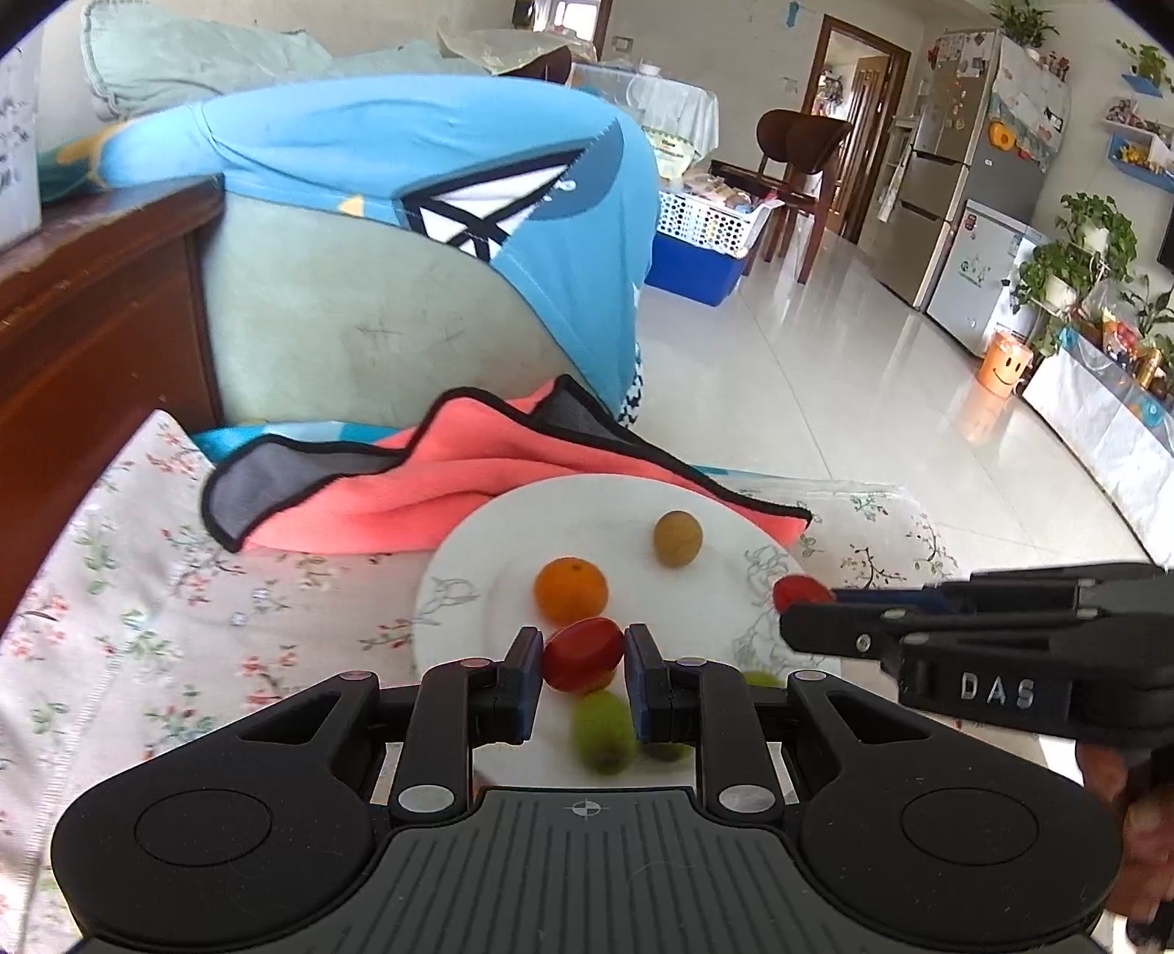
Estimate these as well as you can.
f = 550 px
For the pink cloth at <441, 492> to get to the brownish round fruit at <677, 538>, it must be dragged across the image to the right.
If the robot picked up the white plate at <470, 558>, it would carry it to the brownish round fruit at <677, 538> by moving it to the right in the frame.
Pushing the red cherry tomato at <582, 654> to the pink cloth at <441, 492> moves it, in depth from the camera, farther
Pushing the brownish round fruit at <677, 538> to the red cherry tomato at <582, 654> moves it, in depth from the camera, closer
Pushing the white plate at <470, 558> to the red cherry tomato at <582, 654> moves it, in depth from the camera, closer
